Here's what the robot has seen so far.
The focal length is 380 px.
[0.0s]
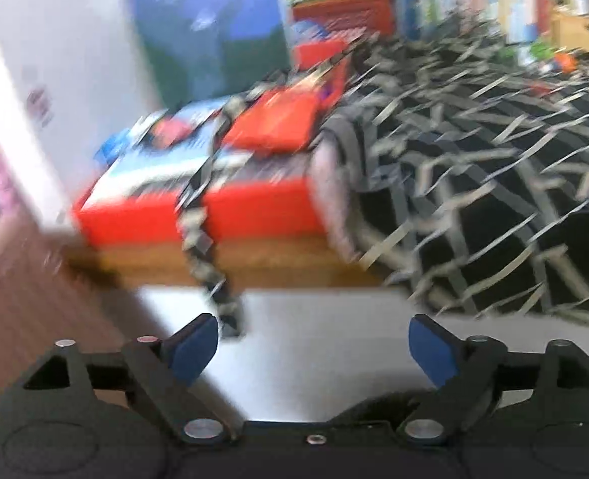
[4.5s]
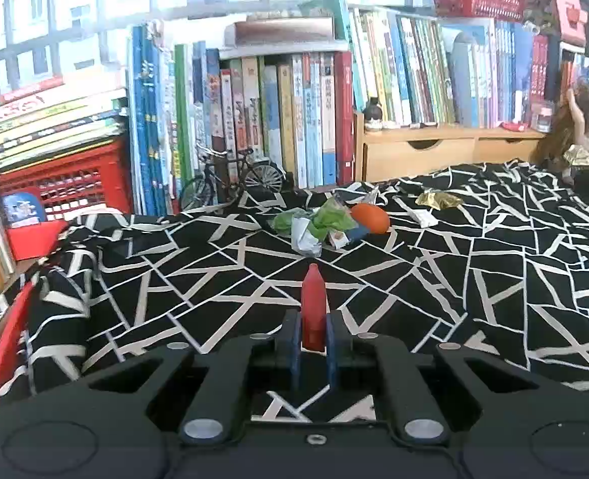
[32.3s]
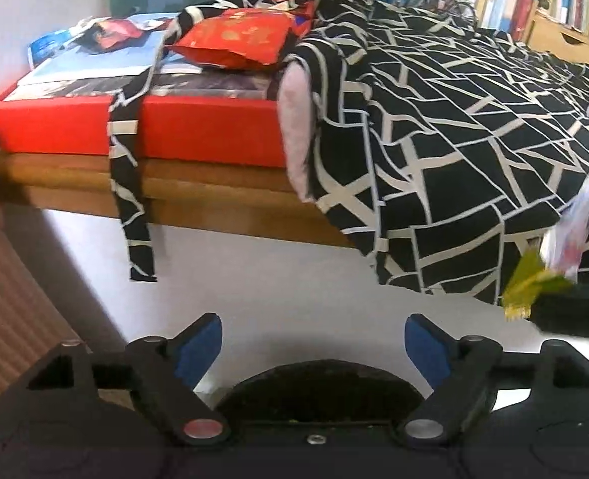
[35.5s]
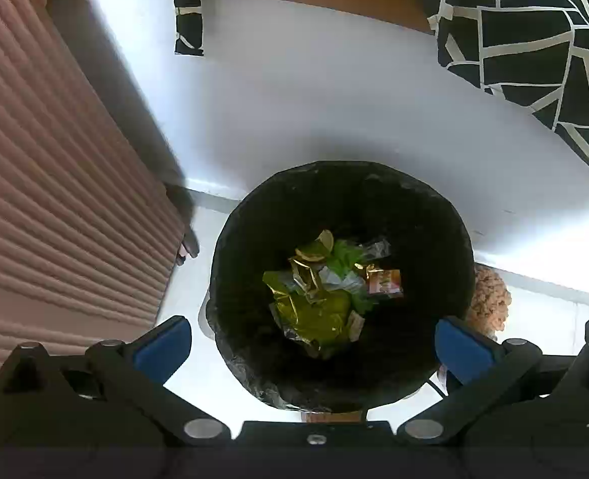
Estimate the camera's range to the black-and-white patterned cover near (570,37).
19 centimeters.
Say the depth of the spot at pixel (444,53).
23 centimeters.
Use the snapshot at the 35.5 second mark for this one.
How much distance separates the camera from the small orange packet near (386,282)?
50 centimeters.
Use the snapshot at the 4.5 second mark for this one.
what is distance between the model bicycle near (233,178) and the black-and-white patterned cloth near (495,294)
41 centimeters.
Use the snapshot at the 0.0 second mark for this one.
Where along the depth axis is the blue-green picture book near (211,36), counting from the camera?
45 centimeters.
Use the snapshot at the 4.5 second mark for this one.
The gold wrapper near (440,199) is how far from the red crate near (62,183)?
56 centimeters.
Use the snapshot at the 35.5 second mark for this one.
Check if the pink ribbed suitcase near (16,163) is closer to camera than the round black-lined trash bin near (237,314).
Yep.
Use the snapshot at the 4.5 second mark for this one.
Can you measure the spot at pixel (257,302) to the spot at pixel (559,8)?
88 centimeters.
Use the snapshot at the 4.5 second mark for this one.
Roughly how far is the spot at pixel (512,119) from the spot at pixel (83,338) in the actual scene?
85 centimeters.
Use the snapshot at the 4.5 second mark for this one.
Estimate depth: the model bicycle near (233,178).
58 centimeters.
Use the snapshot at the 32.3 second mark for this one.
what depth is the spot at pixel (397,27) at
57 centimeters.
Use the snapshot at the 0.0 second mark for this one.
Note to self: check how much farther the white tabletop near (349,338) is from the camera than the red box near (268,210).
14 centimeters.
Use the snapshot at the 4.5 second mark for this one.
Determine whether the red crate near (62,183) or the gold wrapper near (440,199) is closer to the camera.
The red crate.
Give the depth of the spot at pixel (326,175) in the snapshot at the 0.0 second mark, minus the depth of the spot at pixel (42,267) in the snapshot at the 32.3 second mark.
-17 centimeters.
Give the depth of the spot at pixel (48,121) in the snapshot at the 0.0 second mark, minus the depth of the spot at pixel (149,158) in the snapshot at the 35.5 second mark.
-36 centimeters.
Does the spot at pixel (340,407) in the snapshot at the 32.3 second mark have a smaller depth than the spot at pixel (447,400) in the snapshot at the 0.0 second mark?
Nope.
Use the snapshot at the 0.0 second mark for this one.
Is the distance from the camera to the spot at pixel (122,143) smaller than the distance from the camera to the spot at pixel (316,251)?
Nope.
